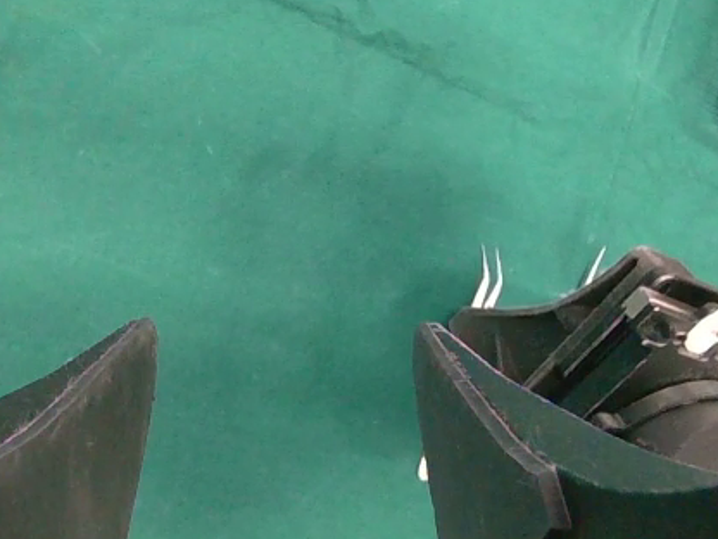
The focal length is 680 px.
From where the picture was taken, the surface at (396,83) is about 0.316 m away.
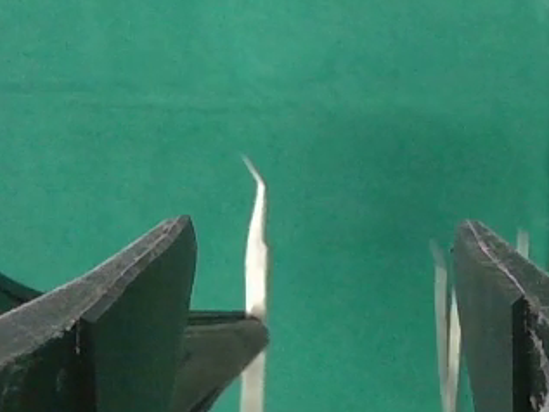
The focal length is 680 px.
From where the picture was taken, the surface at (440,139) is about 0.322 m away.
